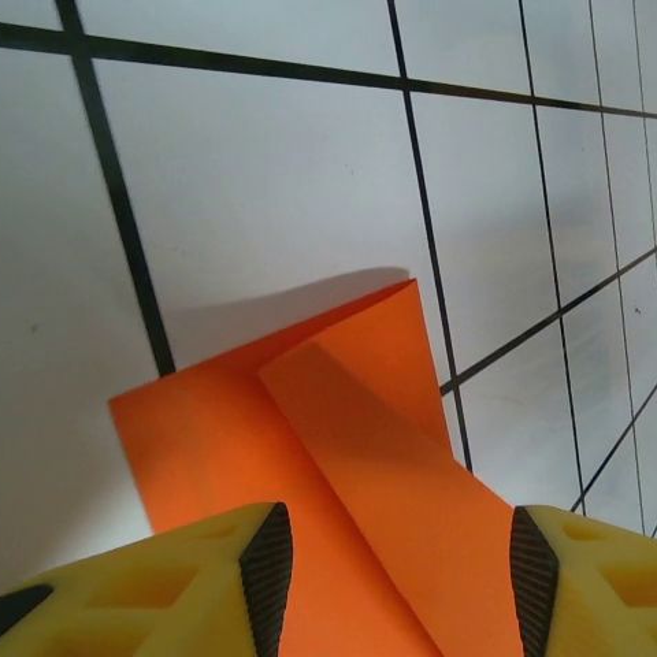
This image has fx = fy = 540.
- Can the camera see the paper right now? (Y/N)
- Y
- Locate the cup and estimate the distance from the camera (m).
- I can't tell, because I don't see any cup.
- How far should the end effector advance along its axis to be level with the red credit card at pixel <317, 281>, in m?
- I don't see the red credit card anywhere in the frame.
